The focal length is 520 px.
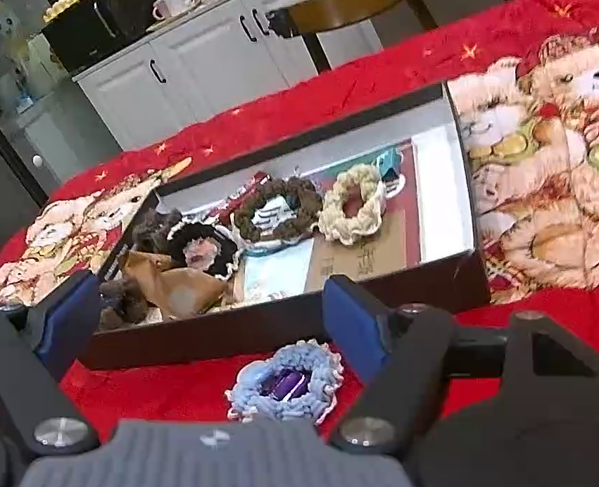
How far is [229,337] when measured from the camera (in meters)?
0.334

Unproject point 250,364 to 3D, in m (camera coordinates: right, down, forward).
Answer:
(-0.028, 0.074, 0.314)

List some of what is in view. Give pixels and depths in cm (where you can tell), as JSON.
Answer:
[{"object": "black shallow box", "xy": [286, 327], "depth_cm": 31.8}, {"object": "cream scrunchie", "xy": [353, 204]}, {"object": "blue-white scrunchie", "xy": [286, 383], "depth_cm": 29.0}]

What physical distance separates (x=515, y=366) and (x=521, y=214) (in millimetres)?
274

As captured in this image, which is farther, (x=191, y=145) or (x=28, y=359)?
(x=191, y=145)

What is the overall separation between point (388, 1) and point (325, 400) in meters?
1.065

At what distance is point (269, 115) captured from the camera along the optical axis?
0.654 meters

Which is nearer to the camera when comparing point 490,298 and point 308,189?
point 490,298

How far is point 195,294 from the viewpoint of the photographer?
0.382 meters

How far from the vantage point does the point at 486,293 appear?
276mm

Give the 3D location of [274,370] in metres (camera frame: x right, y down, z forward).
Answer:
(-0.013, 0.075, 0.302)

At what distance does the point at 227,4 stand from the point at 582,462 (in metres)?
1.997

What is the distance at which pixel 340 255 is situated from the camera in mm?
373

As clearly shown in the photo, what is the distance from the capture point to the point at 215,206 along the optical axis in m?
0.522

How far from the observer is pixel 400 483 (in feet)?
0.174

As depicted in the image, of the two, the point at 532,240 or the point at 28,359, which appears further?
the point at 532,240

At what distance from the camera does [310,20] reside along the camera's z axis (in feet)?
3.892

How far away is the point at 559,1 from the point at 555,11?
1.4cm
